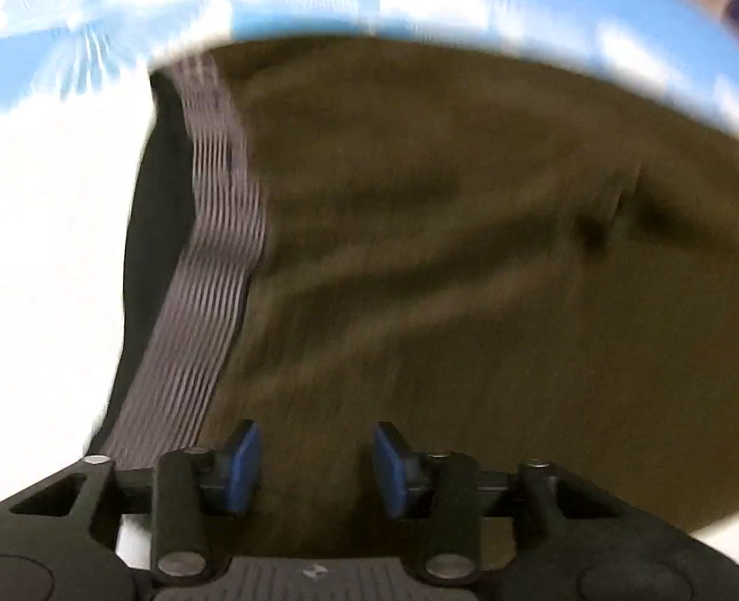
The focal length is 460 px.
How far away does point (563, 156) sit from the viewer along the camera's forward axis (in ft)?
1.105

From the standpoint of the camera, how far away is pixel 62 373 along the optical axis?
19.9cm

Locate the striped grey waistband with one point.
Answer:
[215,292]

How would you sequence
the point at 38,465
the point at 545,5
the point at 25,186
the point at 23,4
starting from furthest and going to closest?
the point at 545,5, the point at 23,4, the point at 25,186, the point at 38,465

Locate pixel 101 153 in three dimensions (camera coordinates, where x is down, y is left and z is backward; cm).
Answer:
(-10.4, 18.1, -26.4)

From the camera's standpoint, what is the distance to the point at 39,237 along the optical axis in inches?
8.97

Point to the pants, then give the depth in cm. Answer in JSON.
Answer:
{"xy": [484, 279], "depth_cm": 24.9}

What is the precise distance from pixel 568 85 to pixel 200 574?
0.490 meters

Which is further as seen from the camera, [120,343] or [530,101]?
[530,101]

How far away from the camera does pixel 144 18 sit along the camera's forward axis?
343mm

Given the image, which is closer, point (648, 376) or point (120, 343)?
point (120, 343)

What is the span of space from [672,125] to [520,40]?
208 millimetres

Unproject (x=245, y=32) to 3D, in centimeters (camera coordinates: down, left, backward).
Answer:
(-24.5, 10.6, -35.2)

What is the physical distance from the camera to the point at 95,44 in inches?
12.42

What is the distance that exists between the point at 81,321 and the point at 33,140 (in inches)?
6.62

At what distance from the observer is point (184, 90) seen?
0.262 meters

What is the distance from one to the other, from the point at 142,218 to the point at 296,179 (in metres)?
0.094

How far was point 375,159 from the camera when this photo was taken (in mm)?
280

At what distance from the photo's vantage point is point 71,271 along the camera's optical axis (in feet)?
0.735
